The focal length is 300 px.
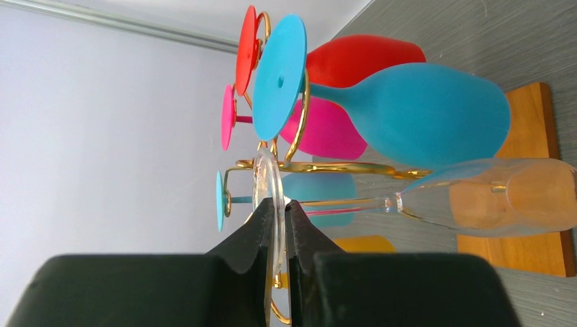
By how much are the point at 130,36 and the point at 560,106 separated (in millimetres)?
939

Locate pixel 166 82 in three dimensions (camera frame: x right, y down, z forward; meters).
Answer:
(-0.341, -0.244, 0.842)

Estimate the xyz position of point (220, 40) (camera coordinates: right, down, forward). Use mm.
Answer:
(-196, -381, 884)

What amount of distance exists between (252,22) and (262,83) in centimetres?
6.5

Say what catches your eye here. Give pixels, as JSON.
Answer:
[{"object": "clear wine glass", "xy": [489, 197]}, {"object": "blue glass", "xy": [422, 112]}, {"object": "wine glass rack", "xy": [327, 166]}]

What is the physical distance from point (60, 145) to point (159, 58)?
348 mm

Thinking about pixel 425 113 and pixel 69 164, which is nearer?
pixel 425 113

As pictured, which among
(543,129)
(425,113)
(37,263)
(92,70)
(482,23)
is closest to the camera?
(425,113)

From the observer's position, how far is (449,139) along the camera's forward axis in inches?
7.22

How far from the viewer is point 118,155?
0.78 meters

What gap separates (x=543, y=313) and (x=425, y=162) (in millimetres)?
282

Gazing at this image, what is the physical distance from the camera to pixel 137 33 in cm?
82.2

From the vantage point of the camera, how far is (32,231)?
27.66 inches

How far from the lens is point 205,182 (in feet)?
2.81

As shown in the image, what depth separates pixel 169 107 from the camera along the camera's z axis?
0.84 m

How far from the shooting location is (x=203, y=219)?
0.85 meters

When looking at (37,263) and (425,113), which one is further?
(37,263)

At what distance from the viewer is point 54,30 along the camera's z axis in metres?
0.75
